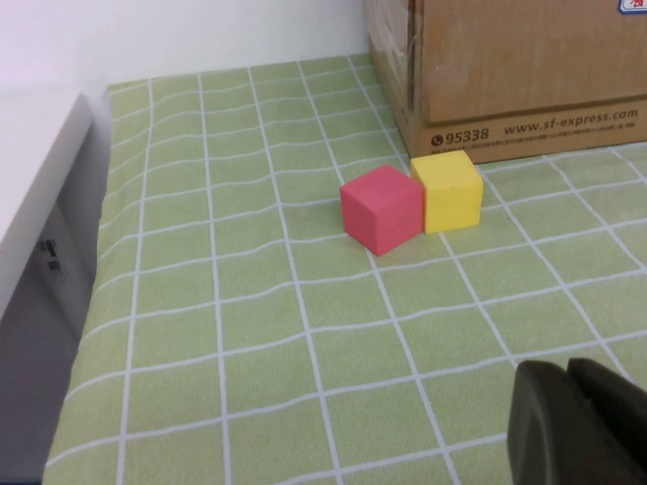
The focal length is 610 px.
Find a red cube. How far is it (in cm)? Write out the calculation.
Location: (382, 202)
Edges: (345, 229), (423, 187)
Apparent size = sqrt((423 - 345)^2 + (229 - 187)^2) = 89 px
Physical size: about 5.8 cm
Distance = focal length * physical size / apparent size = 610 * 5.8 / 89 = 39.8 cm
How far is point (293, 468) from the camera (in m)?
0.277
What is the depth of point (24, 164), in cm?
51.4
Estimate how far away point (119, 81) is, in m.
0.618
